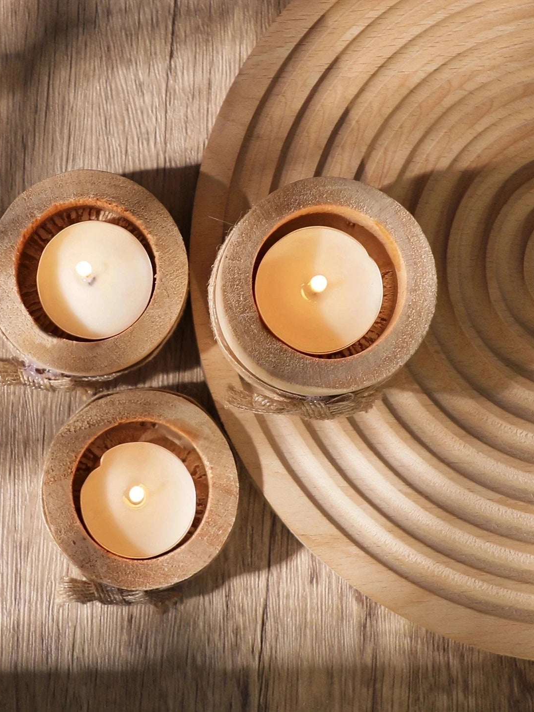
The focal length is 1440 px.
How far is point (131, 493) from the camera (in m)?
0.461
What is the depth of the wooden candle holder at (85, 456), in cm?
45.4
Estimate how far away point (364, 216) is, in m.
0.423
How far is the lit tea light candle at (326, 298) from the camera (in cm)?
44.6
